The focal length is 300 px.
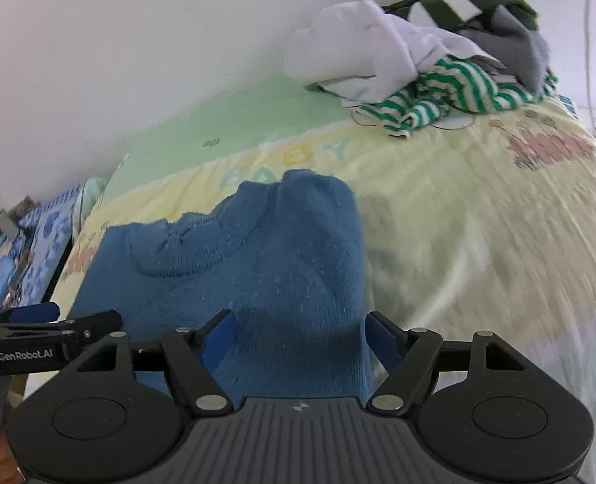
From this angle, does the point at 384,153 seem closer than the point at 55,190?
Yes

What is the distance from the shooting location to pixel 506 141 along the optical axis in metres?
0.25

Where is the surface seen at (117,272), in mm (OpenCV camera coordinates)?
(-152, 26, 221)

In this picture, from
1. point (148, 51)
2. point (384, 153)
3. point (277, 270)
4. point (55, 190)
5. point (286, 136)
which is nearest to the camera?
point (277, 270)

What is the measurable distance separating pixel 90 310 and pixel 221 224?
0.13 m

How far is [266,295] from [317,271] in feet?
0.10

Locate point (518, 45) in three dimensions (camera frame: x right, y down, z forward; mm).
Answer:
(256, -230, 222)

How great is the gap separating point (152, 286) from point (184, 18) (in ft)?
1.58

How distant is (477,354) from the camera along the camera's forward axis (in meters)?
0.07

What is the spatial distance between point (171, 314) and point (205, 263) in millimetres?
49

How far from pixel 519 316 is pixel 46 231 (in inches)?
32.73

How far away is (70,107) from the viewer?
1.668 feet

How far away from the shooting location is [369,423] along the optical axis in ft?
0.16

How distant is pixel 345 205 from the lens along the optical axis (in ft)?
0.61

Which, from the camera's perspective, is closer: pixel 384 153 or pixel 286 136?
pixel 384 153

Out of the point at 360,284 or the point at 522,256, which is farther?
the point at 522,256

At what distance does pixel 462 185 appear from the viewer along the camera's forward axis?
239mm

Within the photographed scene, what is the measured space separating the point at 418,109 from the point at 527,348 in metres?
0.26

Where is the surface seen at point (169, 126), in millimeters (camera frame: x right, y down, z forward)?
(-264, -237, 546)

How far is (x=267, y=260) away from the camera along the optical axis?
7.13 inches

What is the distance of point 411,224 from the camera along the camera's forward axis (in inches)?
9.18

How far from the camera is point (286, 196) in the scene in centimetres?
20.3

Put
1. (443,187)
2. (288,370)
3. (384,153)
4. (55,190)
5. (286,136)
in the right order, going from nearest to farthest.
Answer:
1. (288,370)
2. (443,187)
3. (384,153)
4. (286,136)
5. (55,190)
